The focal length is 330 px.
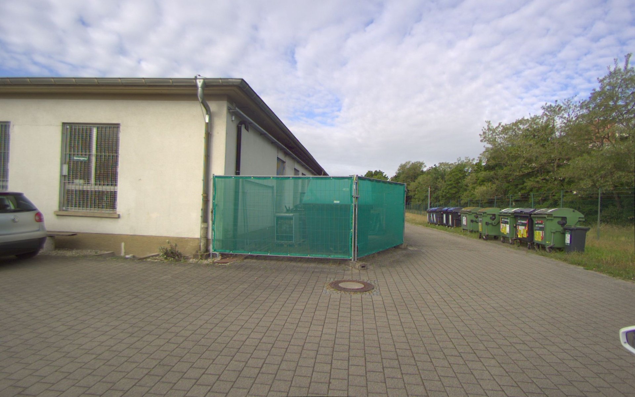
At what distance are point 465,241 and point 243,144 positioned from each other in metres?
9.10

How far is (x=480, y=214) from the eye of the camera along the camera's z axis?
577 inches

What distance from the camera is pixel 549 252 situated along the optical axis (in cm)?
966

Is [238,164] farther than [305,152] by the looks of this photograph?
No

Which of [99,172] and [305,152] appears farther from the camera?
[305,152]

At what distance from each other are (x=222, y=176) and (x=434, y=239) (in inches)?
337

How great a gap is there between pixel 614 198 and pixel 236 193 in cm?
3897

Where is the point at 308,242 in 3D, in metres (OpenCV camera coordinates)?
(-0.32, 1.14, 9.23)

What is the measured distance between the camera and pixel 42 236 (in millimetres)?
7072

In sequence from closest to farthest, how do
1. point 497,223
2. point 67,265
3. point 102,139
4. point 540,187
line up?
point 67,265
point 102,139
point 497,223
point 540,187

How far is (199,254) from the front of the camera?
306 inches

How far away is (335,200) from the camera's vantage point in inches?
302

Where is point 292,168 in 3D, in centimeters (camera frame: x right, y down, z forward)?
(-148, -169, 1752)

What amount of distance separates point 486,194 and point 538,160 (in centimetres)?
1476

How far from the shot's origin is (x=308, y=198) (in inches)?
298

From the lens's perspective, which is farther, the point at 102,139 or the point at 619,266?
the point at 102,139

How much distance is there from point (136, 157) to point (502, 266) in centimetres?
933

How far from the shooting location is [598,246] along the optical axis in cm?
1071

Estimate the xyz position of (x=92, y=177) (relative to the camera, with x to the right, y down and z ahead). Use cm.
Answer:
(-600, -59, 860)

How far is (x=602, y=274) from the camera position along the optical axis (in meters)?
7.16

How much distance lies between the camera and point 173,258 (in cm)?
747

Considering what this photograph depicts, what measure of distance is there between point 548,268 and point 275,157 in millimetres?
9981

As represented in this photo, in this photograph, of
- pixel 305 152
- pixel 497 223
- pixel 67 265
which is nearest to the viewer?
pixel 67 265
